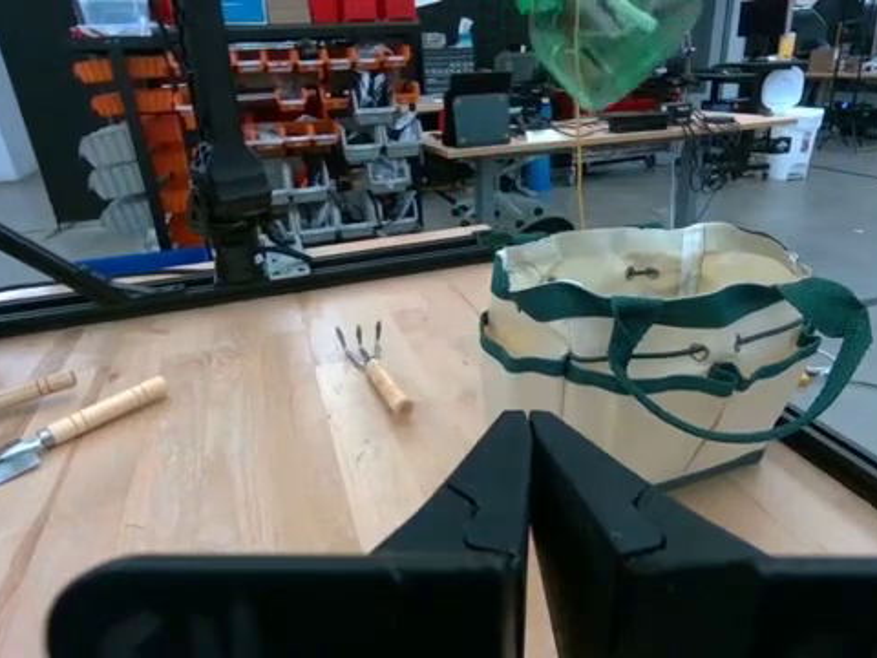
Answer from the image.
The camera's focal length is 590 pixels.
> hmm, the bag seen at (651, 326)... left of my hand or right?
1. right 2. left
1. right
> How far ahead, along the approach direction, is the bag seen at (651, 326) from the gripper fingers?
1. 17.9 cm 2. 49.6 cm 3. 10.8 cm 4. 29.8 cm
1. 17.9 cm
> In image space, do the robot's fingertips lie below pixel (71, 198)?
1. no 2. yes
2. yes
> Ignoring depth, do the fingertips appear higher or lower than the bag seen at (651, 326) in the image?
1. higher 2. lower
2. lower
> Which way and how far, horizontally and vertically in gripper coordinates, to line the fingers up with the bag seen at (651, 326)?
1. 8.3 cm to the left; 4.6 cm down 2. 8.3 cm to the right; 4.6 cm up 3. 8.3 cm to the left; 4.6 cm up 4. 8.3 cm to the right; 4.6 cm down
4. 8.3 cm to the right; 4.6 cm down
